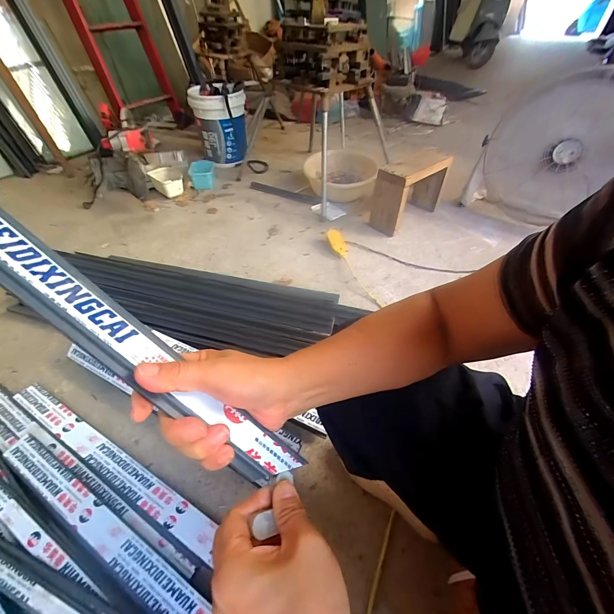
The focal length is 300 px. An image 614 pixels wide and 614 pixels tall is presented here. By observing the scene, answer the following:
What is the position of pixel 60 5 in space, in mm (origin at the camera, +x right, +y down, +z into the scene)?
(-1432, -1751, 1754)

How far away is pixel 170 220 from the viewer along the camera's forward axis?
1.381m

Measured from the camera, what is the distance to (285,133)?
7.886 ft

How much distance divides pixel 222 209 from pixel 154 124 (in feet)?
4.902

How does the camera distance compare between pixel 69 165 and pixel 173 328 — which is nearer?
pixel 173 328

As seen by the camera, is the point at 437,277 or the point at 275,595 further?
the point at 437,277

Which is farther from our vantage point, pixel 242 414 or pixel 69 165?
pixel 69 165

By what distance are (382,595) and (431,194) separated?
150.8 centimetres

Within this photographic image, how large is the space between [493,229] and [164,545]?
168.3cm

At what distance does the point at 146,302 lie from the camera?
0.910m

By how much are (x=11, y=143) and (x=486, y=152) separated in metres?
2.590

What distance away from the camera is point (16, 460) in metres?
0.641

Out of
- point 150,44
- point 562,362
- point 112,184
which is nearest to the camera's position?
point 562,362

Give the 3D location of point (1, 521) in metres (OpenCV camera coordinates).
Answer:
(-0.569, 0.400, 0.562)

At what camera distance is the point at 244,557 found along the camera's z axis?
19.3 centimetres

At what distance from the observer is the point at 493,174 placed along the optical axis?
1.408m

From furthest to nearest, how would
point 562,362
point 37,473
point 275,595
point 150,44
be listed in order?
point 150,44
point 37,473
point 562,362
point 275,595

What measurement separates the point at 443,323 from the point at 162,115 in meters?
2.811

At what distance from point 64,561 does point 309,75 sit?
171.6cm

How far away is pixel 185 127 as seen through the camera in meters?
2.304

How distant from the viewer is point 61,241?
135.3cm

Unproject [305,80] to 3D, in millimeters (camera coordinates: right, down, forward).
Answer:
(-6, -1013, 1348)

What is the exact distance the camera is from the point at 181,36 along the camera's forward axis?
76.31 inches
